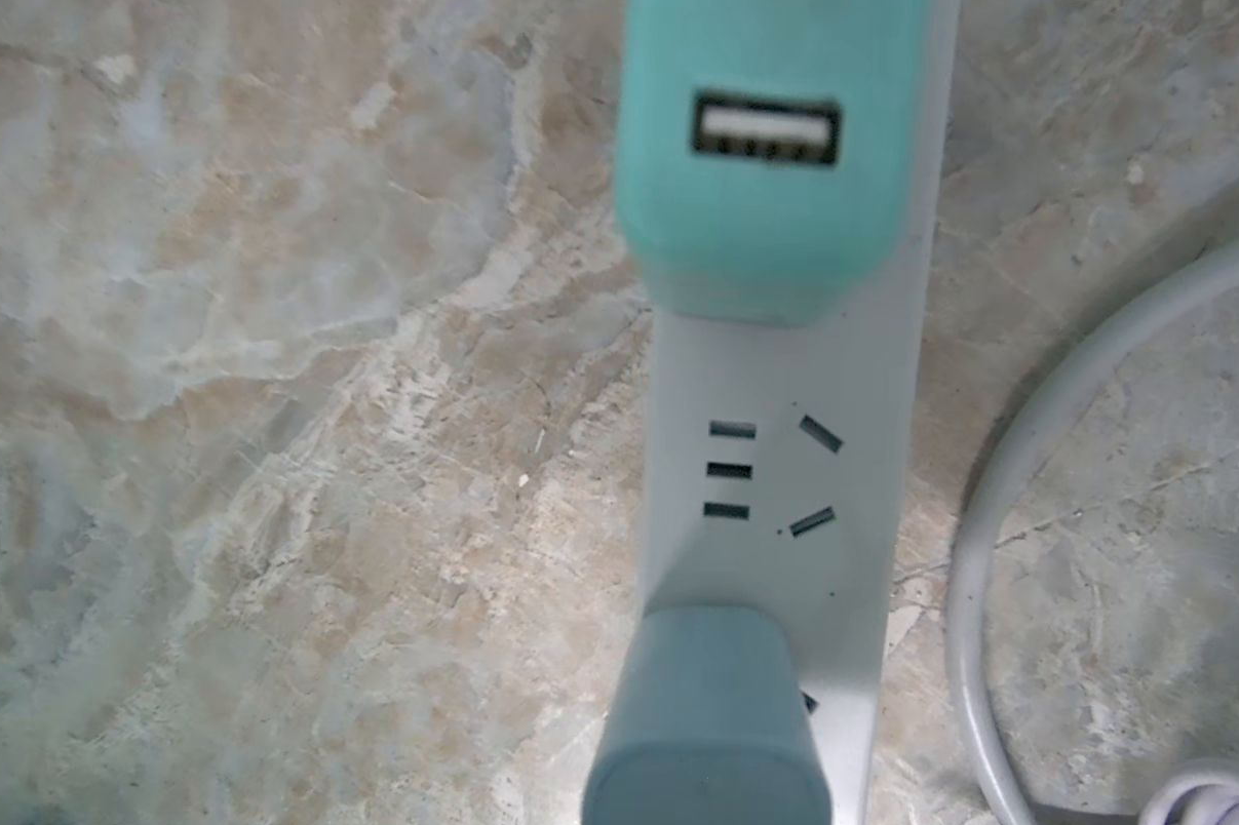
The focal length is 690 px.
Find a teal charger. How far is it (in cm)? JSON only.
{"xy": [774, 6], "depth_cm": 6.4}
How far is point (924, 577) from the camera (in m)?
0.144
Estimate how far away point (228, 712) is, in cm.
15.6
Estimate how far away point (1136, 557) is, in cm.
14.1
